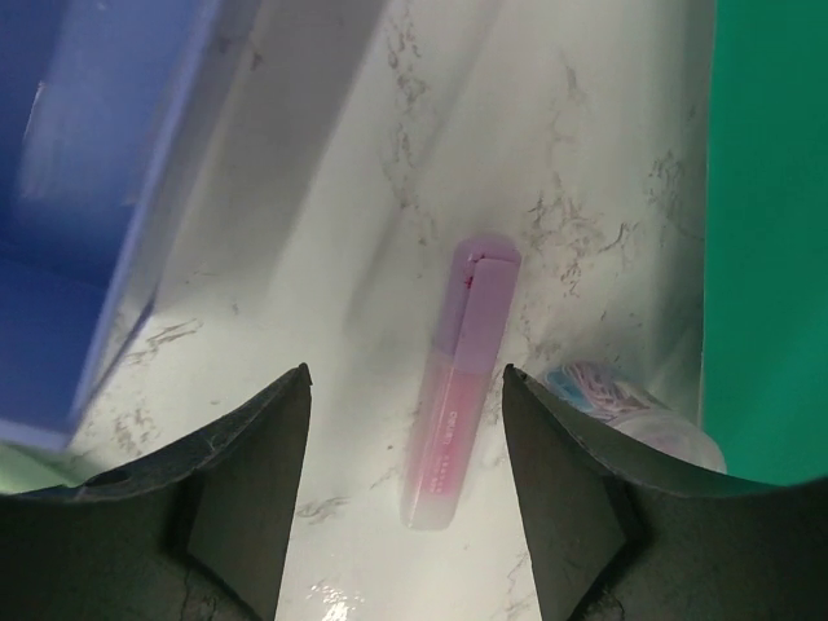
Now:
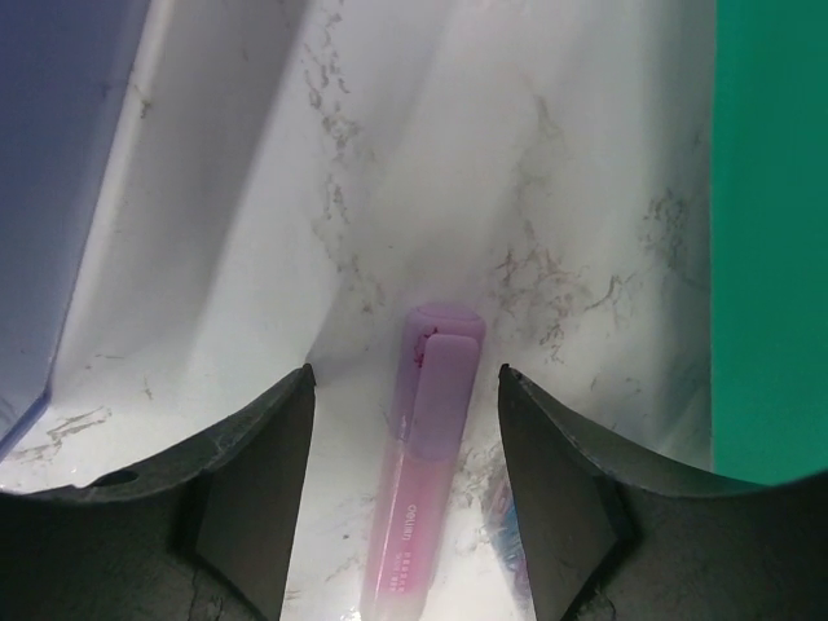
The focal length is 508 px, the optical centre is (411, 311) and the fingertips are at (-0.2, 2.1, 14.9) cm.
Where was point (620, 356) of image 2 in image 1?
[625, 293]
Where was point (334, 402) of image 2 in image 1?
[388, 323]
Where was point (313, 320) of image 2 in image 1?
[378, 249]
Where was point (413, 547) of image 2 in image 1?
[452, 451]
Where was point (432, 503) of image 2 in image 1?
[470, 412]
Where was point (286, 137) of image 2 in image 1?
[368, 91]
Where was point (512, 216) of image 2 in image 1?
[544, 168]
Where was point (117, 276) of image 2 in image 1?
[218, 206]
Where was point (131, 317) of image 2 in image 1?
[226, 242]
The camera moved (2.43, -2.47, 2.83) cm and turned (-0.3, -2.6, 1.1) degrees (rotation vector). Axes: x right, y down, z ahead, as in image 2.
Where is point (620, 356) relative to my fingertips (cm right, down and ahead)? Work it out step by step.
Same point in image 1: (625, 293)
Lens distortion: small
With the camera's turn undone = (625, 293) rotated by (0.3, 2.6, -1.1) degrees = (652, 286)
Shift in y = 286 - 356 = -70 px
Pixels from centre = 286 - 311 = -25 px
Depth = (focal length * move down - pixels from centre * move ahead) / shift = (508 * (-2.47) - (-25) * 2.83) / (-70) = (-1254.76 - (-70.75)) / (-70) = -1184.01 / (-70) = 16.9 cm
Right of the camera = (x - centre x) * depth / focal length = (620 - 411) * 16.9 / 508 = 7.0 cm
Down from the camera = (y - centre y) * depth / focal length = (356 - 311) * 16.9 / 508 = 1.5 cm
From the fingertips = (right, down, depth) - fingertips = (7.0, 1.5, 16.9) - (-0.2, 2.1, 14.9) = (7.2, -0.6, 2.0) cm
If I closed now, would that point be between the fingertips? no
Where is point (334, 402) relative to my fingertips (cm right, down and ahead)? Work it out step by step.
Same point in image 1: (388, 323)
Lens distortion: small
With the camera's turn undone = (388, 323) rotated by (0.3, 2.6, -1.1) degrees = (411, 321)
Shift in y = 321 - 402 = -81 px
Pixels from centre = 321 - 311 = 10 px
Depth = (focal length * move down - pixels from centre * move ahead) / shift = (508 * (-2.47) - 10 * 2.83) / (-81) = (-1254.76 - 28.3) / (-81) = -1283.06 / (-81) = 15.8 cm
Right of the camera = (x - centre x) * depth / focal length = (334 - 411) * 15.8 / 508 = -2.4 cm
Down from the camera = (y - centre y) * depth / focal length = (402 - 311) * 15.8 / 508 = 2.8 cm
From the fingertips = (right, down, depth) - fingertips = (-2.4, 2.8, 15.8) - (-0.2, 2.1, 14.9) = (-2.2, 0.7, 0.9) cm
If I closed now, would that point be between the fingertips? maybe
